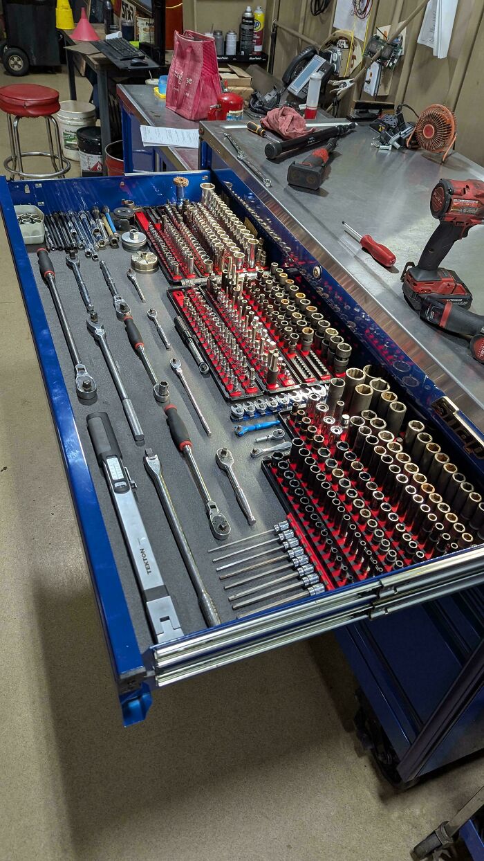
The range from the camera to the white bucket at (71, 125) is 4.03 meters.
The range from the camera to the red screwdriver at (372, 246) is 1.76 meters.
The range from the camera to pixel (178, 351) is 1.84 meters.
The range from the camera to the torque wrench at (133, 529) is 1.42 meters.
The range from the camera to pixel (317, 446) is 1.59 meters.
